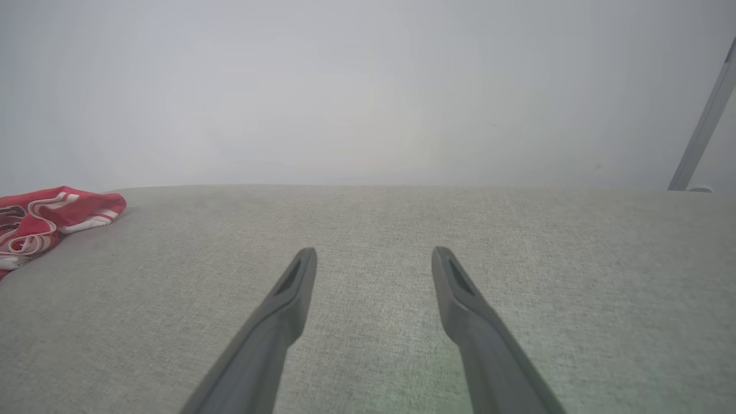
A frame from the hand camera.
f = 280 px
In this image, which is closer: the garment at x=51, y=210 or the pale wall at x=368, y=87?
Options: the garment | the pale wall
the garment

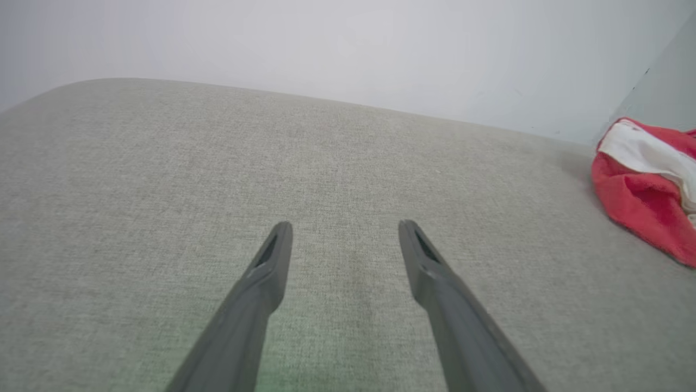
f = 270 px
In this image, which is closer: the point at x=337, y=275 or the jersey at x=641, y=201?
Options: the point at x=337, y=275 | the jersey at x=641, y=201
the point at x=337, y=275

